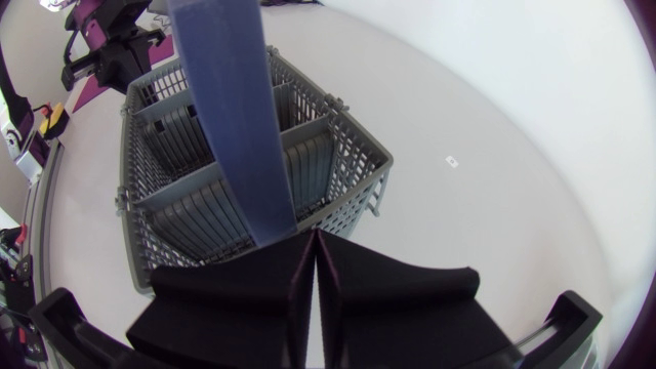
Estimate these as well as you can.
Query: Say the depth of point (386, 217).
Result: Somewhere near 23.3 cm.
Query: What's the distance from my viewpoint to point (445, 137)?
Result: Its depth is about 31.3 cm.
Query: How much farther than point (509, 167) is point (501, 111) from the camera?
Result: by 10.1 cm
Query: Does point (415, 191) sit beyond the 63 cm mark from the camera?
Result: No.
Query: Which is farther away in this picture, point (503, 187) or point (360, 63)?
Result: It would be point (360, 63).
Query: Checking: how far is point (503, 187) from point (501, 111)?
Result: Roughly 24.3 cm.
